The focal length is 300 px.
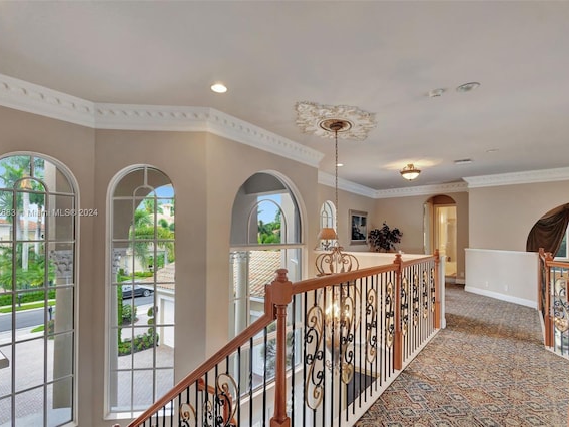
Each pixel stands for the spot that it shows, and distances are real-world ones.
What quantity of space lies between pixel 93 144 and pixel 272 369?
3811mm

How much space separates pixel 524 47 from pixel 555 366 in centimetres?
321

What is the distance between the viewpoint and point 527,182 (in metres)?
7.05

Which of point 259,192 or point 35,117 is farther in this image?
point 259,192

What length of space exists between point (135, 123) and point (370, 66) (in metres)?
2.70

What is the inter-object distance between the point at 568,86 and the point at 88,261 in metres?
5.33

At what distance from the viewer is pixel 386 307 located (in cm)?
294

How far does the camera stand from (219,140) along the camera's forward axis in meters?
3.81

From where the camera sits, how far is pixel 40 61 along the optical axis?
103 inches

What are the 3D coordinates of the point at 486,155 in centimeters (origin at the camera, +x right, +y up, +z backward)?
(377, 107, -555)

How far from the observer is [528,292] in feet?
20.5

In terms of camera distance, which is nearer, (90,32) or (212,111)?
(90,32)

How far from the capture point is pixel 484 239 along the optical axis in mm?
7671

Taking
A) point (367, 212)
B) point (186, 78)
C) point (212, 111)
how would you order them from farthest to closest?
1. point (367, 212)
2. point (212, 111)
3. point (186, 78)

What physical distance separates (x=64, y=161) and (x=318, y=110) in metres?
2.90

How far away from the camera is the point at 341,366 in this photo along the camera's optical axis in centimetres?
220

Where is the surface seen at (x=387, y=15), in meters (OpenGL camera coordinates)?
(0.67, 1.28, -1.95)

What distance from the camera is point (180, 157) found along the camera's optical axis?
3.65 meters

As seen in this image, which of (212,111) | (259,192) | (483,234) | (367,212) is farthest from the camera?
(367,212)

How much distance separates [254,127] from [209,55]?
1.66 metres

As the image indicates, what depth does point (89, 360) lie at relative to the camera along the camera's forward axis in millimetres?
3469

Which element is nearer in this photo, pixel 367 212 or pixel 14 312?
pixel 14 312

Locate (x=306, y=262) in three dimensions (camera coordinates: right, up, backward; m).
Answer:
(0.38, -0.84, -5.24)
